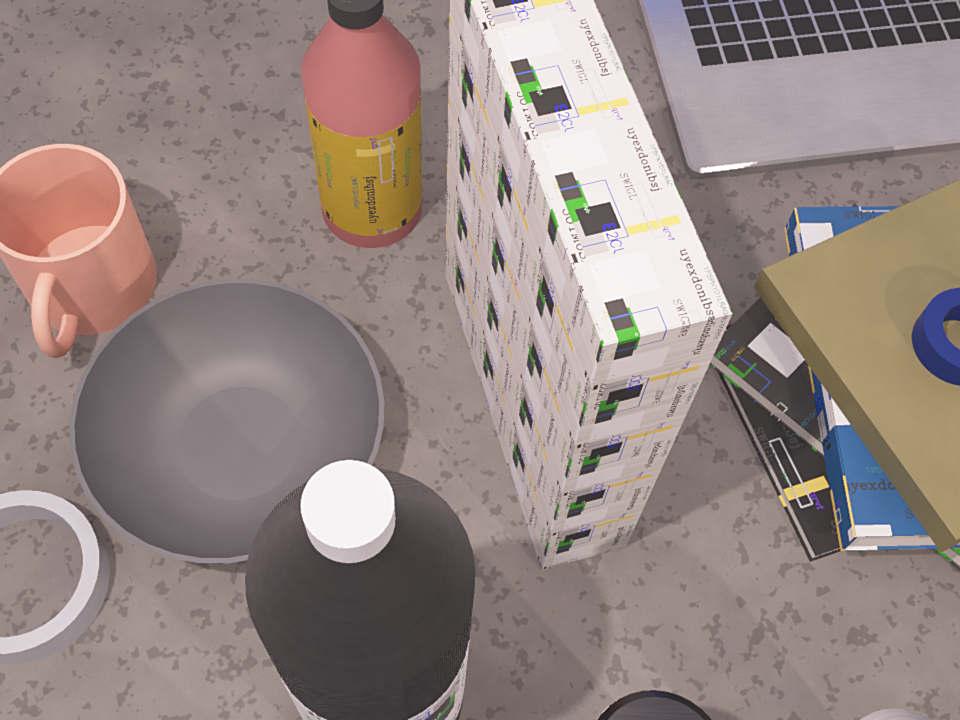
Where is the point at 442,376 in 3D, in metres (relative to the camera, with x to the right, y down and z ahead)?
(-0.024, 0.010, 0.755)

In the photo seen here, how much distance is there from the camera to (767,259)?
0.803 meters

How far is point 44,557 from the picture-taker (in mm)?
693

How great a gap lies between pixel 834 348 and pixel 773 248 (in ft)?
0.452

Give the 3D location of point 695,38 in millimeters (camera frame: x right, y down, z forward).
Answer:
(158, -235, 872)

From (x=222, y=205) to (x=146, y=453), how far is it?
0.614 ft

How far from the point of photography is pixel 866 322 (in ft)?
2.285

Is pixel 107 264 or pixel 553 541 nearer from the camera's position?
pixel 553 541

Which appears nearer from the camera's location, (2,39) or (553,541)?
(553,541)

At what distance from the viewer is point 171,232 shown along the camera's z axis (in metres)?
0.797

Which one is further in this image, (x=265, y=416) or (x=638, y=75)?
(x=638, y=75)

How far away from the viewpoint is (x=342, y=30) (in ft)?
2.115

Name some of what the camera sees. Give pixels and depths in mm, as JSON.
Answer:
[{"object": "bowl", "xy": [220, 414], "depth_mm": 734}, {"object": "bottle", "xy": [364, 596], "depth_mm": 409}]

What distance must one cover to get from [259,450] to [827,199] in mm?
423

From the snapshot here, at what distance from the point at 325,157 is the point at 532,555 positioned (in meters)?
0.269

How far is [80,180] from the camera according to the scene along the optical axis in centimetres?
74.7

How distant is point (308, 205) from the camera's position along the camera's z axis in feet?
2.658

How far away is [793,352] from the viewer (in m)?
0.742
